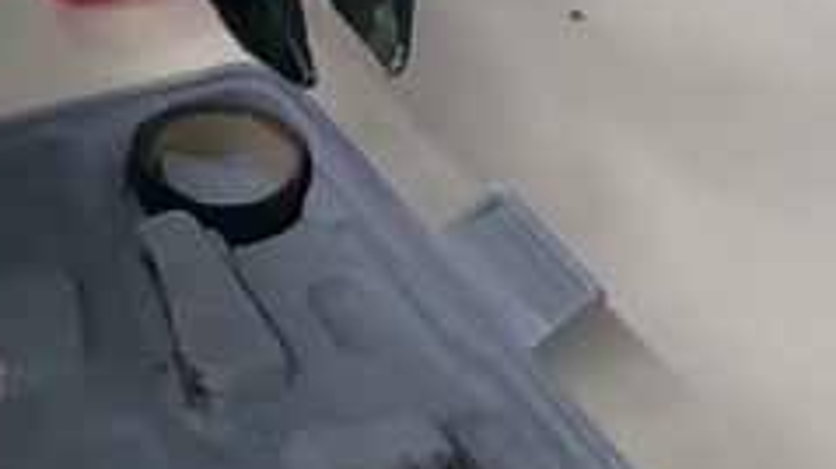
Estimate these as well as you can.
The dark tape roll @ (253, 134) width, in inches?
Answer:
1.7 in
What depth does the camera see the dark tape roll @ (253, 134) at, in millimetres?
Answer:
337 mm
